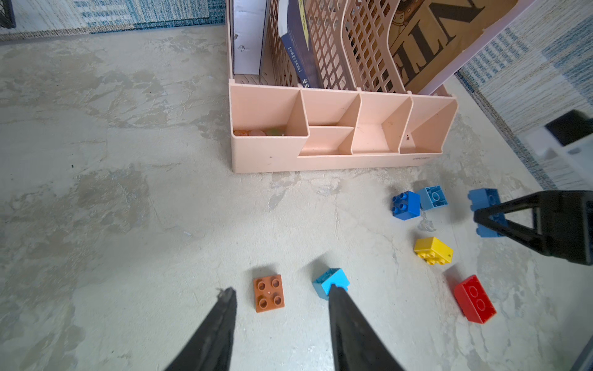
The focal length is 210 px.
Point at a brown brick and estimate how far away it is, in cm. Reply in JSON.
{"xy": [269, 293], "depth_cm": 22.7}
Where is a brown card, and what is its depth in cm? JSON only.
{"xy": [443, 38], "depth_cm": 26.5}
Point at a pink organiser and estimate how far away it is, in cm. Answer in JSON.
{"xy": [321, 163], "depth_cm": 28.7}
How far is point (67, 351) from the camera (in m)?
0.190
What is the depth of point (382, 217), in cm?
31.2
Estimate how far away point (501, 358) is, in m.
0.279
